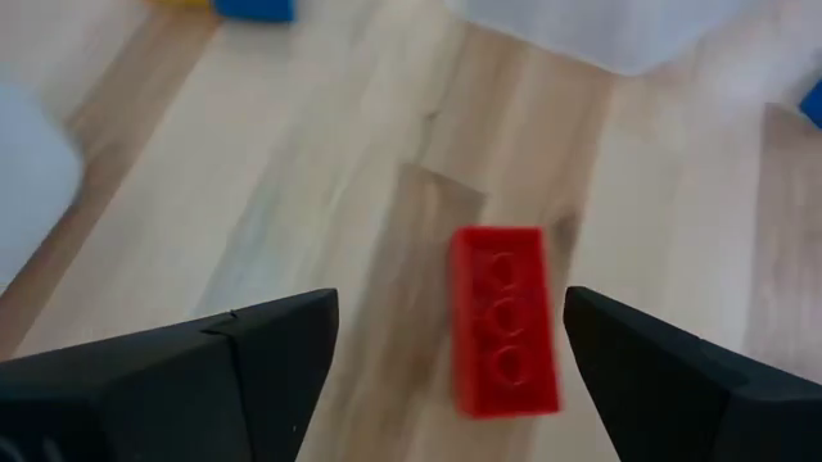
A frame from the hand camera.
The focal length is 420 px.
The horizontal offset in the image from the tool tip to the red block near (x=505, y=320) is 22 millimetres right.
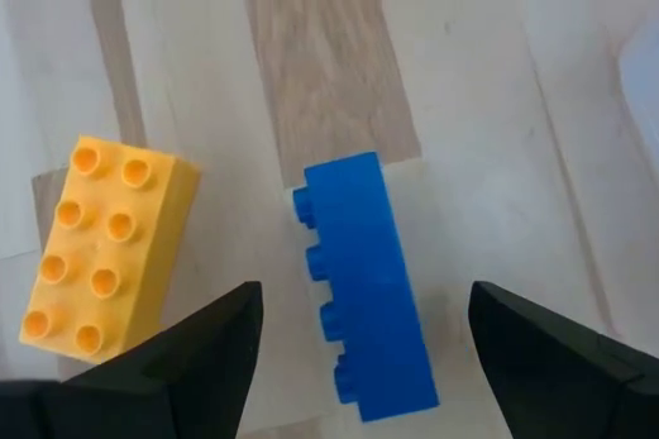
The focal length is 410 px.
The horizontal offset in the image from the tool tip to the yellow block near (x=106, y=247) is 75 millimetres left.
